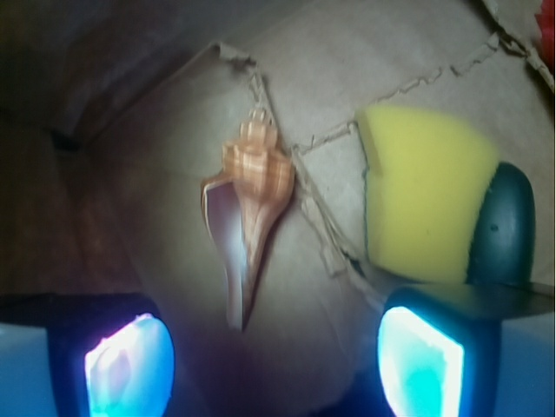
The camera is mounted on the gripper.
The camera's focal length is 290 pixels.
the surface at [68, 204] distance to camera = 0.122 metres.
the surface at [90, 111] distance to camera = 0.129 metres.
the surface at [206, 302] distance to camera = 0.123 metres.
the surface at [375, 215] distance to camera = 0.094 metres.
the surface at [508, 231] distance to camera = 0.086 metres.
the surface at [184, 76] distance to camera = 0.129 metres.
